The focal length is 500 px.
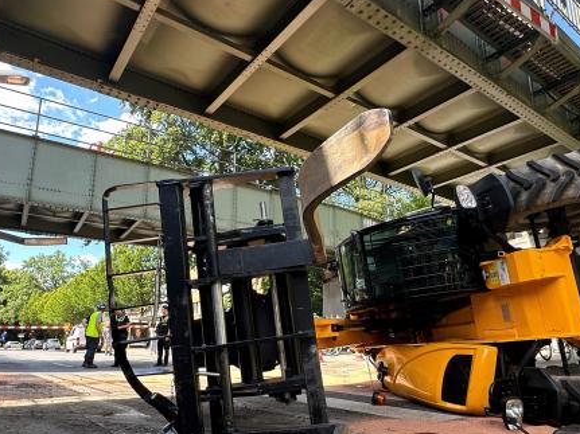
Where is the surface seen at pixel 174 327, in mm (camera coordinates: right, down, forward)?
(-621, 592, 2684)

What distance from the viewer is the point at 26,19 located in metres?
4.73

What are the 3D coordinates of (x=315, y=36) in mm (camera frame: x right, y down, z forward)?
(269, -1889, 5207)

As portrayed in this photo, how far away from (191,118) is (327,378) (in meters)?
5.53

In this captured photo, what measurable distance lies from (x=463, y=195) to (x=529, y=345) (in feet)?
4.87

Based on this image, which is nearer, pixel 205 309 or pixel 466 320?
pixel 205 309

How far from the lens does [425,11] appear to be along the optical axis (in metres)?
5.16

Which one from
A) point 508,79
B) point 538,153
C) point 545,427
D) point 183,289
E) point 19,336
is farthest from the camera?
point 19,336

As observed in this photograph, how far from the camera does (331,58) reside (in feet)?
18.3

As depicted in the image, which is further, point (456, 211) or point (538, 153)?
point (538, 153)

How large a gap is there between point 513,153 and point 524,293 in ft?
14.6

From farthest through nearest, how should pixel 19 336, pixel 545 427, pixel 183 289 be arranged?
1. pixel 19 336
2. pixel 545 427
3. pixel 183 289

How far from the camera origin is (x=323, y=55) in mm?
5511

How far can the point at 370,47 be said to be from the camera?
544 centimetres

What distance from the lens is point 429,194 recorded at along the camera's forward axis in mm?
5344

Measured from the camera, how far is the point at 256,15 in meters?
4.86

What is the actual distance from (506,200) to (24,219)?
12.1 m

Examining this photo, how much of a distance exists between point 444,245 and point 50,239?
9576 millimetres

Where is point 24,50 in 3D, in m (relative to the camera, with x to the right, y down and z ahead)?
(-2.55, -1.61, 4.82)

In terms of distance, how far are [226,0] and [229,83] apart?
1196 millimetres

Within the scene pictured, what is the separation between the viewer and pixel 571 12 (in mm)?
6988

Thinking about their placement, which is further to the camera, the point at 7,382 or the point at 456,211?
the point at 7,382

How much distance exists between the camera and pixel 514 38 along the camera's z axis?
5765 millimetres
